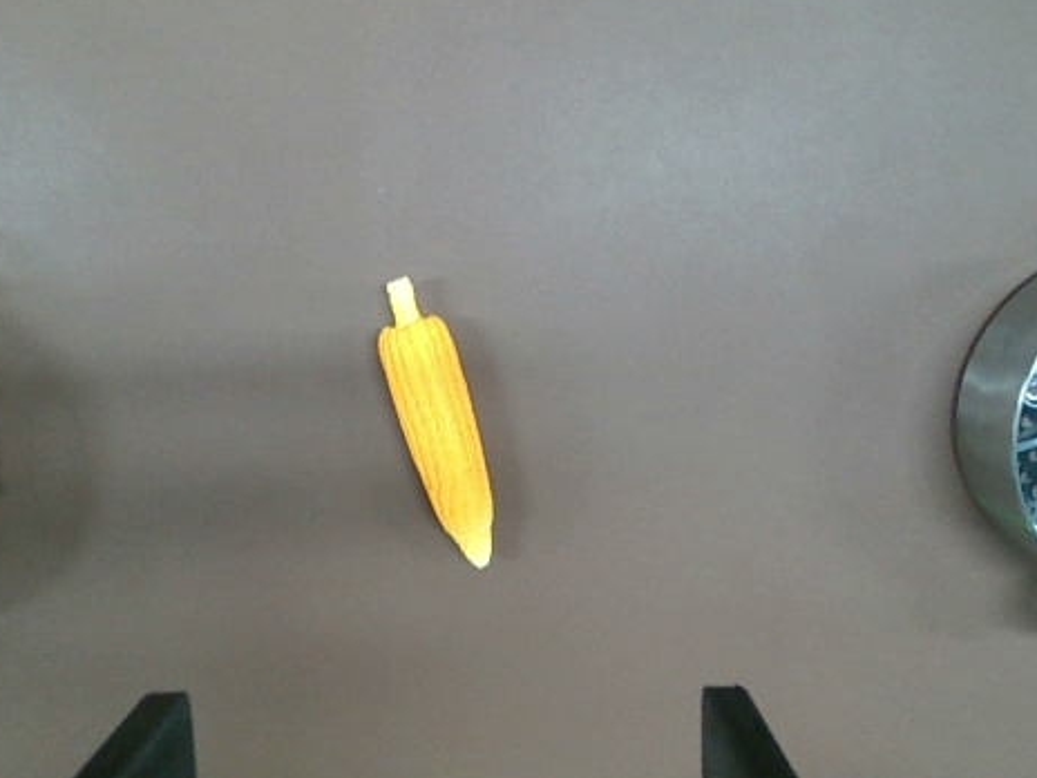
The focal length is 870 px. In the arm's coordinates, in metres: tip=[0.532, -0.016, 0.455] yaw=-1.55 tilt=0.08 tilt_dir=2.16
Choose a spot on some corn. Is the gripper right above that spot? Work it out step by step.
Corn: pixel (430, 399)
Where the gripper would land: (530, 367)
Offset right in the image ≈ -0.065 m
Offset up in the image ≈ -0.015 m
Image right, in the arm's axes = (cos(yaw), sin(yaw)) = (cos(-1.55), sin(-1.55)) = (0.021, -1.000)
Image up, in the arm's axes = (-sin(yaw), cos(yaw)) = (1.000, 0.021)
Move = offset right * image right + offset up * image up = -0.065 * (0.021, -1.000) + (-0.015) * (1.000, 0.021) = (-0.016, 0.065) m
Goal = tip + move = (0.532, -0.016) + (-0.016, 0.065) = (0.516, 0.049) m
Distance to move = sqrt((-0.016)^2 + 0.065^2) = 0.067 m
Lined up (within 0.02 m)? 0.067 >= 0.02, so no
